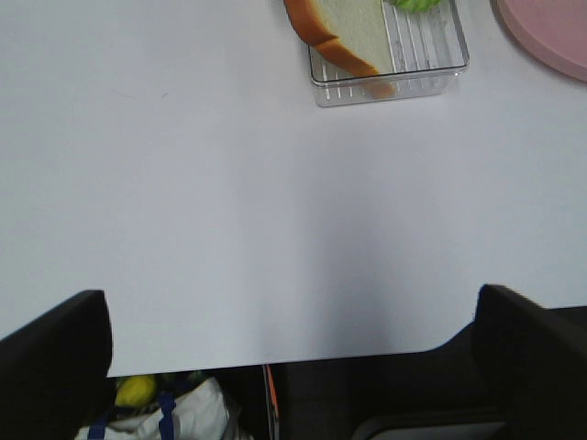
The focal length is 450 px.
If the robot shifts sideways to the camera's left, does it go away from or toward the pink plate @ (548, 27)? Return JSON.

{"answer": "away from"}

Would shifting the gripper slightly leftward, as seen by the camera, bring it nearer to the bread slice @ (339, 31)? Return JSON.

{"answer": "no"}

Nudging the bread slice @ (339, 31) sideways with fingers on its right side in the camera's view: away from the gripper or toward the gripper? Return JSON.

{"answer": "toward the gripper"}

